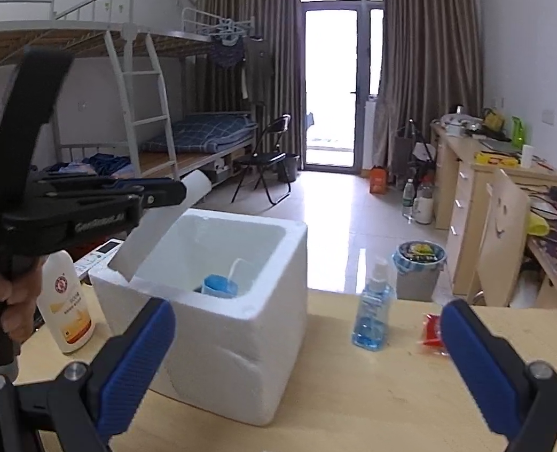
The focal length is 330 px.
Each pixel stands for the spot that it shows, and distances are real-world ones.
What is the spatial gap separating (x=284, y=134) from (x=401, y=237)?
1.90m

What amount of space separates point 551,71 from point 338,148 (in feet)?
8.68

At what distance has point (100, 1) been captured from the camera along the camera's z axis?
2.14 meters

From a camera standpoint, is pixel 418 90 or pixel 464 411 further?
pixel 418 90

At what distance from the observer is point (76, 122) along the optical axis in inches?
91.94

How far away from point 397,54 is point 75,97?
10.231 feet

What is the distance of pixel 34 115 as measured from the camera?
0.12 metres

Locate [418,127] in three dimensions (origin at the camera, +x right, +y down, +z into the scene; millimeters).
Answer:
(1440, -1019, 3064)

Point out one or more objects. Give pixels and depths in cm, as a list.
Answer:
- red packet (431,333): 37.7 cm
- blue spray bottle (371,308): 36.6 cm
- lotion bottle (66,303): 35.8 cm
- box (226,324): 23.3 cm

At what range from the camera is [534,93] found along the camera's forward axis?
149.2 centimetres

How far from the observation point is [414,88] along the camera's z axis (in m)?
2.94

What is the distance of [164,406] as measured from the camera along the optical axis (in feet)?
1.03

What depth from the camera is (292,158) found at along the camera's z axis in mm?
3365

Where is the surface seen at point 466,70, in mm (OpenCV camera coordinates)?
(1898, -1586, 2663)

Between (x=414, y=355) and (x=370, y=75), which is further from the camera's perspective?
(x=370, y=75)

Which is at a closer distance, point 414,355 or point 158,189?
point 158,189

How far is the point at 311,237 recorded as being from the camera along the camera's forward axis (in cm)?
231.8

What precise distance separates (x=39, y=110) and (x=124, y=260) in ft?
0.46
